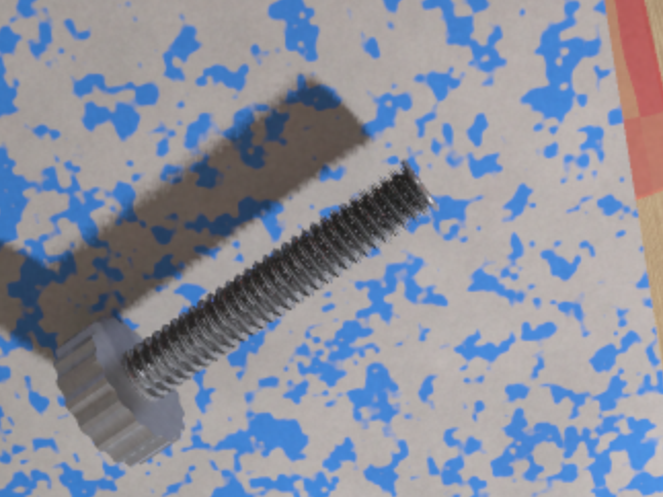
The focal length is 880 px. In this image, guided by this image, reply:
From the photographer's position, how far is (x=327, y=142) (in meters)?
0.233

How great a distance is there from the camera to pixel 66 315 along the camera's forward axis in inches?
9.56

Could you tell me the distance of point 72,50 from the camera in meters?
0.217

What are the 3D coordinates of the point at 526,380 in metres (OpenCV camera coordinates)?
(0.057, 0.039, 0.264)

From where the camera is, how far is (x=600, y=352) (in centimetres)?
26.3

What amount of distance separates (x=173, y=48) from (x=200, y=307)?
6.6 centimetres

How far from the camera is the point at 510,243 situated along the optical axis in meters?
0.248

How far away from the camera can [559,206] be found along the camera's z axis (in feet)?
0.806

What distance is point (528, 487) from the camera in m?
0.278

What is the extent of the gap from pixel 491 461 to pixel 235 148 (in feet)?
0.408

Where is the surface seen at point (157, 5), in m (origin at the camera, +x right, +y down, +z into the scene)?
(-0.043, -0.061, 0.216)

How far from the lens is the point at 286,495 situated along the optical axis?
27.1 centimetres

